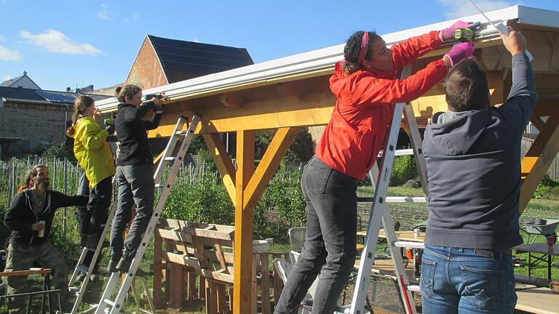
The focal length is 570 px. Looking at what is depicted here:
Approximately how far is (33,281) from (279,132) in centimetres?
550

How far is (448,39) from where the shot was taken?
3.23 meters

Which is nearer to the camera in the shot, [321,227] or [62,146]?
[321,227]

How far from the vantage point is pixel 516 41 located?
2816 mm

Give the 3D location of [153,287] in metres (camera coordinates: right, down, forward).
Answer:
(-1.83, 1.90, 8.30)

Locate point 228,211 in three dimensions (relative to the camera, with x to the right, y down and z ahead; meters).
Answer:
(-1.18, 1.28, 13.29)

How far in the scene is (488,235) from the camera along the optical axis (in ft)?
8.08

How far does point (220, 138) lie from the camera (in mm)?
6984

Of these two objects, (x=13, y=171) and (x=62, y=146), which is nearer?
(x=13, y=171)

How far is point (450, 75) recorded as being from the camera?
105 inches

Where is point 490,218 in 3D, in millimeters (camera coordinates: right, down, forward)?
(913, 267, 2479)

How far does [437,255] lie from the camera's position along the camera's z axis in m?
2.61

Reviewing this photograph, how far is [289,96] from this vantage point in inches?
202

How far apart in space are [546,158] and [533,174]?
5.8 inches

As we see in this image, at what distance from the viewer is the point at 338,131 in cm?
325

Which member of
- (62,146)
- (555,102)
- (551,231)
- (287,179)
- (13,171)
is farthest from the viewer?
(62,146)

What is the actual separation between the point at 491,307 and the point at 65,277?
5.48m

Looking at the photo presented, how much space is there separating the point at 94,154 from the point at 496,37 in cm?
477

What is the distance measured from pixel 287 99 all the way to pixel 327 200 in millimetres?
2195

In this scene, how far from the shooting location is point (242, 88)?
16.9 feet

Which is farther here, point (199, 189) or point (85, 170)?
point (199, 189)

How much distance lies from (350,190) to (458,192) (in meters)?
0.77

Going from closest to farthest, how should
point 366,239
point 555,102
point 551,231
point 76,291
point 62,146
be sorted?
point 366,239
point 555,102
point 76,291
point 551,231
point 62,146
